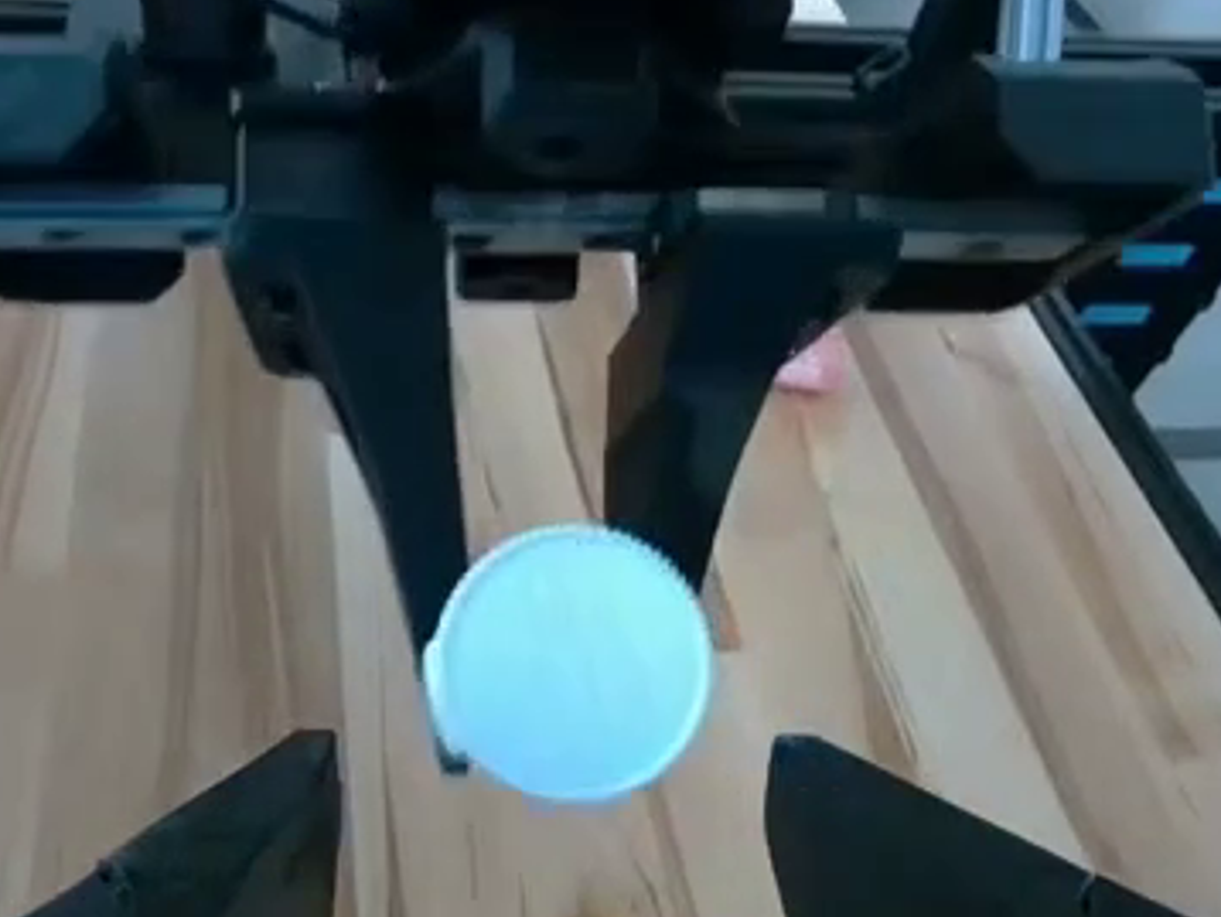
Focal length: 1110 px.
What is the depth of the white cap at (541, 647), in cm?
10.7
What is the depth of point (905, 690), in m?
0.36
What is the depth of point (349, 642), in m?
0.35
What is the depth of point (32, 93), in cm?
15.2
